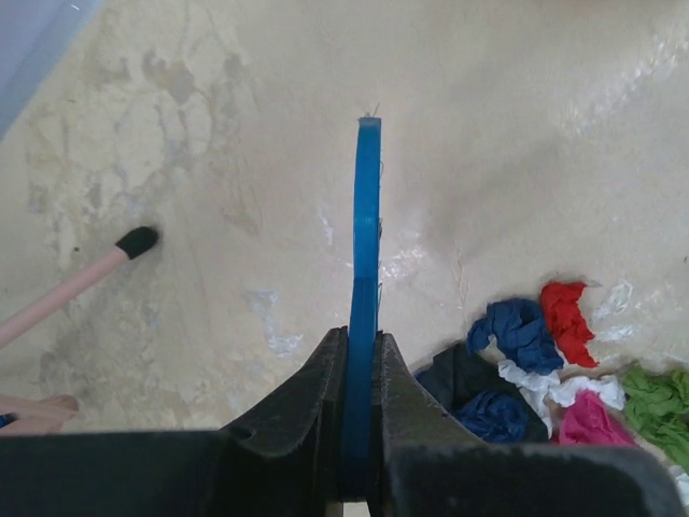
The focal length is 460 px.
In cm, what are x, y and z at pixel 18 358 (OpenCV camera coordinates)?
(-32.4, 10.0, 48.9)

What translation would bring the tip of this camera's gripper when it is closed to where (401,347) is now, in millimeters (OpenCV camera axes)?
(34, 37, 176)

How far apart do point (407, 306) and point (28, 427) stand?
358 mm

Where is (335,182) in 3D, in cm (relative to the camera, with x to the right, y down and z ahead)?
(-0.5, -5.1, 31.6)

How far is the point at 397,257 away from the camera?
0.310 metres

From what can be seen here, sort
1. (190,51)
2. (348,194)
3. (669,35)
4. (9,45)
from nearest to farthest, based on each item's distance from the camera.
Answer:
(669,35) → (348,194) → (190,51) → (9,45)

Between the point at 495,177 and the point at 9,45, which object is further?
the point at 9,45

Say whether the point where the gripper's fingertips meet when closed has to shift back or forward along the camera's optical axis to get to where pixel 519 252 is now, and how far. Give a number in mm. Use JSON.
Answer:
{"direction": "forward", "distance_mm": 130}

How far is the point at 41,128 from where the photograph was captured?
1.337ft

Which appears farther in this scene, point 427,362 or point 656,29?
point 427,362

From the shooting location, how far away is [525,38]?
25.2 cm

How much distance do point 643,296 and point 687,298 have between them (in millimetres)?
23

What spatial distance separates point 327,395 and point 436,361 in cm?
23.4

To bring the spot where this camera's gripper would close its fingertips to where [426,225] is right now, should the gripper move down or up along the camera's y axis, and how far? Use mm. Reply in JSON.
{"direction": "up", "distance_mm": 47}

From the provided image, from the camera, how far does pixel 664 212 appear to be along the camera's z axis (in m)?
0.243

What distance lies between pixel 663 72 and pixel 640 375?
173mm

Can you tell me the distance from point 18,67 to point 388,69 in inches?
12.49

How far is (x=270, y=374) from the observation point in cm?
37.3

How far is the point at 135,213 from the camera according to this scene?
1.276 ft

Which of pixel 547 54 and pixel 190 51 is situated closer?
pixel 547 54

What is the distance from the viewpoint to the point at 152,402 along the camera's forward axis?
1.418 ft

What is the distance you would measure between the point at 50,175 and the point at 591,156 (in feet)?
1.389

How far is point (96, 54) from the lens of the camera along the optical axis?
1.207ft

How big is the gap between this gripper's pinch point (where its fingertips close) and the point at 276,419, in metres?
0.071

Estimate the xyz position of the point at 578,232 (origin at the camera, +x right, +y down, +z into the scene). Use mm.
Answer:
(139, -16, 263)

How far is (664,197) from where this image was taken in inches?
9.49

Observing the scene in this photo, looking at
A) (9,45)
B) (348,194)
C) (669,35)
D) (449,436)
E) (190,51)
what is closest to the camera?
(449,436)
